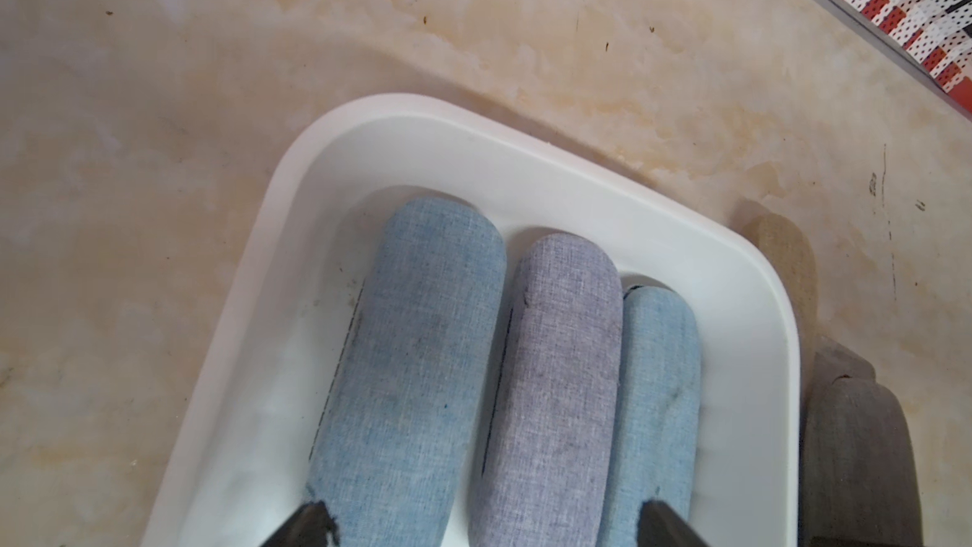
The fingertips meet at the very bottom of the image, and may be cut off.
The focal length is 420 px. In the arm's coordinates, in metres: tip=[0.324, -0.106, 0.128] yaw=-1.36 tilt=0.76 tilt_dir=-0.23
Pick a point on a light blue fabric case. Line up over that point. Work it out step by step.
Light blue fabric case: at (406, 392)
Spot straight below the gripper: (406, 463)
Gap right in the picture ≈ -0.001 m
Gap up in the picture ≈ 0.026 m
Picture right, in the arm's axes = (cos(yaw), sin(yaw)) = (cos(-1.36), sin(-1.36)) = (0.209, -0.978)
Picture up, in the arm's axes = (-sin(yaw), cos(yaw)) = (0.978, 0.209)
Move = gap right × picture right + gap up × picture up = -0.001 × (0.209, -0.978) + 0.026 × (0.978, 0.209) = (0.025, 0.006) m
Goal = tip + move = (0.324, -0.106) + (0.025, 0.006) = (0.349, -0.100) m
Distance to move = √(0.025² + 0.006²) = 0.026 m
Lined up already (within 0.02 m)? 0.026 ≥ 0.02, so no
